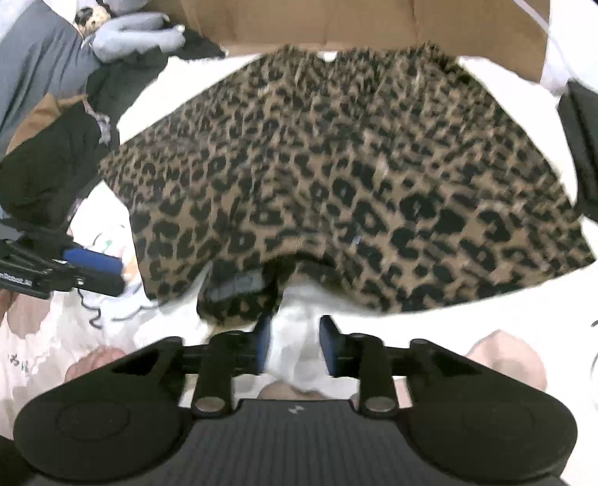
From the camera, how far is the spot at pixel (155, 295) (centimetres)?
approx. 21.6 centimeters

depth check: the spot at pixel (321, 102) beyond the spot at pixel (396, 182)? (Y/N)
Y

Give the depth of the spot at pixel (291, 77) relative to the camera. Use centimetres.
approx. 36.0 centimeters

the depth at the spot at pixel (303, 172) (centimetres)?
approx. 26.1 centimeters

